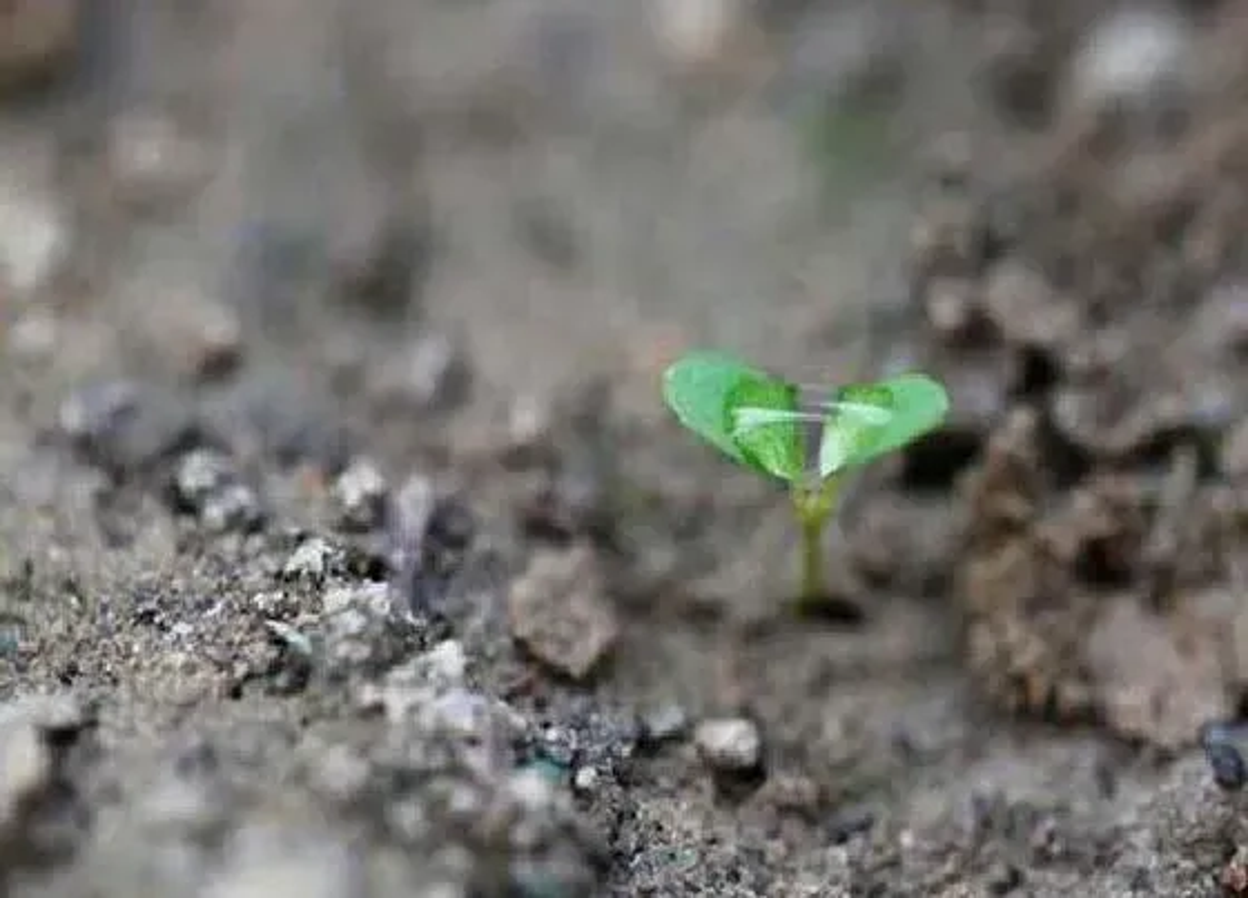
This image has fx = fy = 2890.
Longest visible extent of the green leaf located at (736,411) in mm? Leave out the unit.

11

How wide do my fingers need to spread to hold the green leaf located at (736,411) in mm? Leave out the unit.

6

What is the Euclidean distance between the stone located at (562,611) and the green leaf located at (736,411) in mm? Leave out the unit.

25

The stone located at (562,611) width in mm? Leave out the unit.

8

Hey, how wide's the sprout in mm? Leave out the unit.

19

